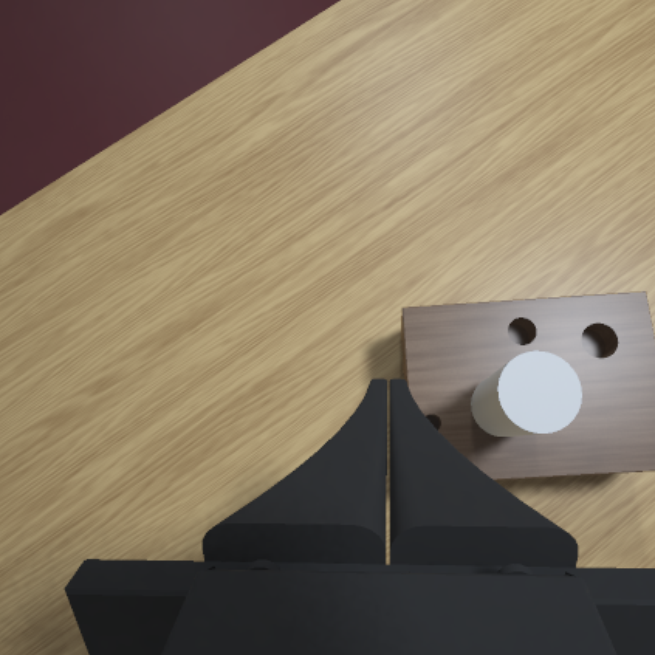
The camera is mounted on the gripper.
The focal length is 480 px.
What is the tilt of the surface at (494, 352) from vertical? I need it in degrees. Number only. 90
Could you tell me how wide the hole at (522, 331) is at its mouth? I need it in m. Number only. 0.013
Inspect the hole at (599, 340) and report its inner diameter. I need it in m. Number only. 0.016
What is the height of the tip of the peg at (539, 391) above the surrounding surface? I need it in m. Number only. 0.056
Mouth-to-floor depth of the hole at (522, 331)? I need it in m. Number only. 0.013
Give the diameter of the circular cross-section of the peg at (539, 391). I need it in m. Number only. 0.026
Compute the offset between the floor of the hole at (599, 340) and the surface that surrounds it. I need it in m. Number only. 0.013
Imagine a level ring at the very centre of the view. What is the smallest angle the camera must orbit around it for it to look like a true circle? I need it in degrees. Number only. 16
